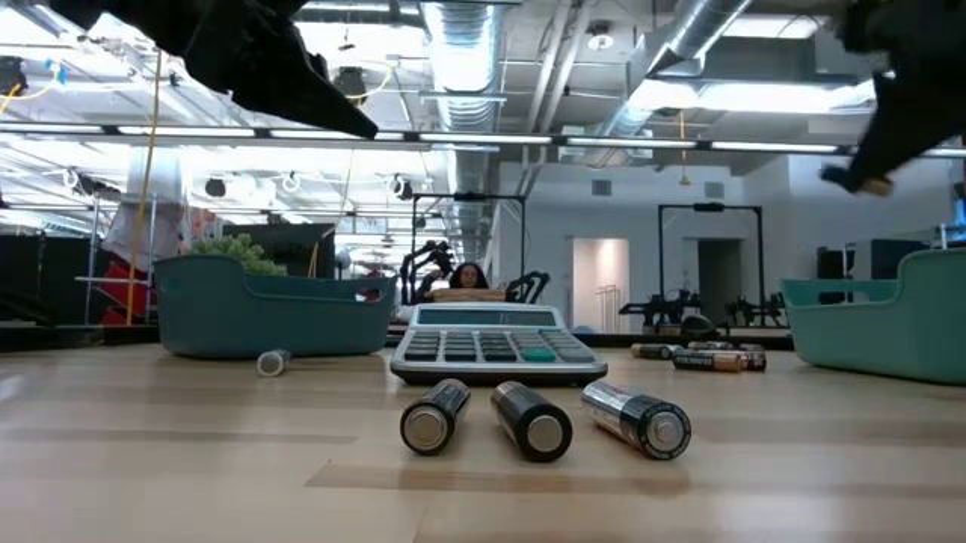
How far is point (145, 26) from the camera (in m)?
0.331
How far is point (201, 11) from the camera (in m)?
0.269
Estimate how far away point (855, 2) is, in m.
0.346
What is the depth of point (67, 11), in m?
0.323
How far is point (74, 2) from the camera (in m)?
0.324
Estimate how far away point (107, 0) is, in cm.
32.4
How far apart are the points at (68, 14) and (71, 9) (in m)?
0.004
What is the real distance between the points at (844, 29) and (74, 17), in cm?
54.5
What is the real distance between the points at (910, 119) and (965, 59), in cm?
8.2
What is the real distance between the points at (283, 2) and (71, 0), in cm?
13.0
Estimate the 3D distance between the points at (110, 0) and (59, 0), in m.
0.030
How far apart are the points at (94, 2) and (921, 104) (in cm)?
56.9
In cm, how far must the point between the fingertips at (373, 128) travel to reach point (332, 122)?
3.7
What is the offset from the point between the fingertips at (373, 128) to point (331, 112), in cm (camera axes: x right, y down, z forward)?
-2.2, -0.2, -3.3
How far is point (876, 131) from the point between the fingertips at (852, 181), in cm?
4.0
